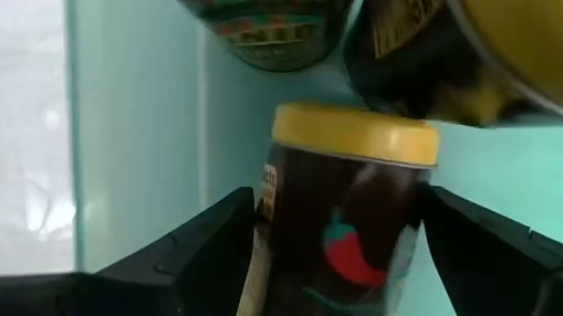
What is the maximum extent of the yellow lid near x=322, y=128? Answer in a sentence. The longest visible dimension of the yellow lid near x=322, y=128 is 4.1 cm.
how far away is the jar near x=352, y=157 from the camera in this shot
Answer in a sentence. The range from the camera to the jar near x=352, y=157 is 8.2 cm.
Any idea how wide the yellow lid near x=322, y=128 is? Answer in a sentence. The true width of the yellow lid near x=322, y=128 is 1.1 cm.
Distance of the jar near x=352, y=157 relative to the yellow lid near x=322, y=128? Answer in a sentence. The estimated distance from the jar near x=352, y=157 to the yellow lid near x=322, y=128 is 1.0 cm.
